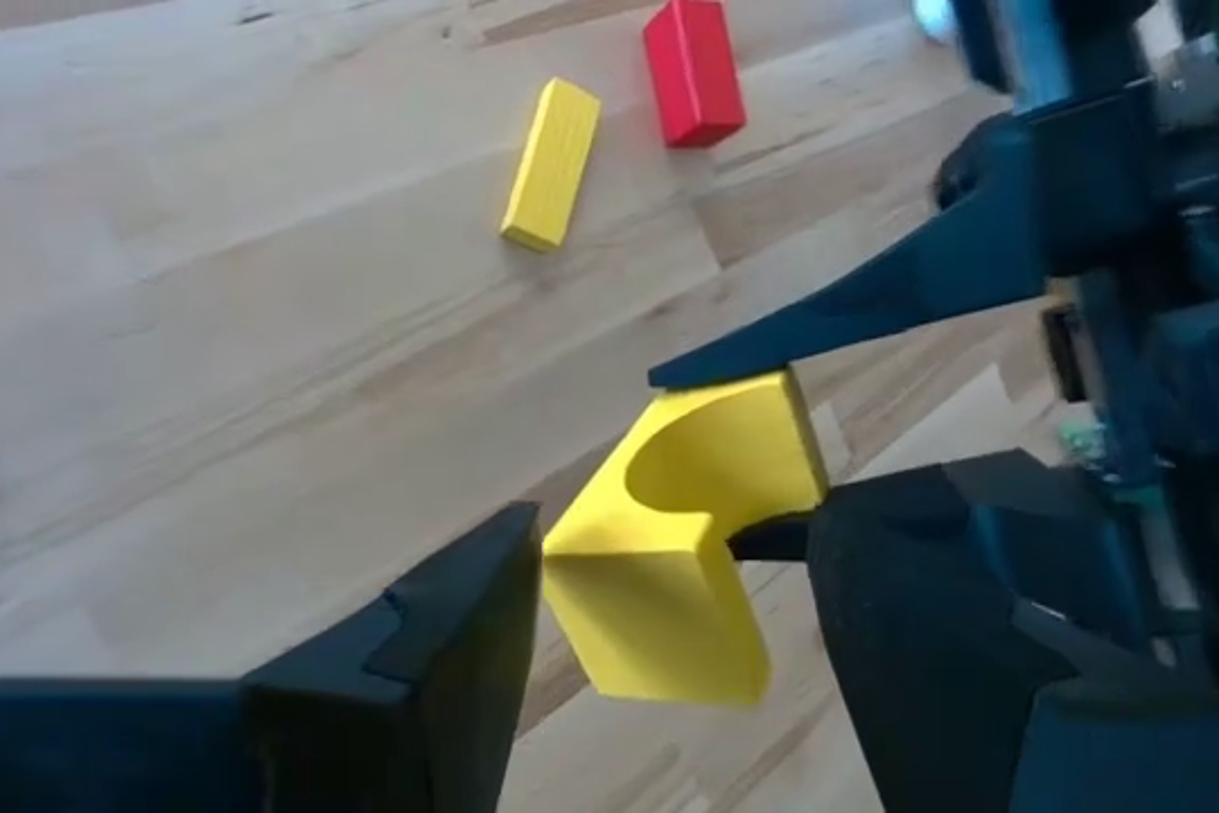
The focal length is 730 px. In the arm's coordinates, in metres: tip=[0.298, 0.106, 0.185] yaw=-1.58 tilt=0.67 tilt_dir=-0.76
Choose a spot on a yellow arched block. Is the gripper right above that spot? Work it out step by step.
Yellow arched block: pixel (680, 543)
Going straight down, the gripper lands at: (688, 541)
Error right in the picture ≈ -0.002 m
Error up in the picture ≈ 0.000 m
Picture right, in the arm's axes = (cos(yaw), sin(yaw)) = (cos(-1.58), sin(-1.58)) = (-0.009, -1.000)
Picture up, in the arm's axes = (-sin(yaw), cos(yaw)) = (1.000, -0.009)
Move = error right × picture right + error up × picture up = -0.002 × (-0.009, -1.000) + 0.000 × (1.000, -0.009) = (0.000, 0.002) m
New position = tip + move = (0.298, 0.106) + (0.000, 0.002) = (0.298, 0.108) m
Distance to move = √(0.000² + 0.002²) = 0.002 m
Lined up (within 0.02 m)? 0.002 < 0.02, so yes
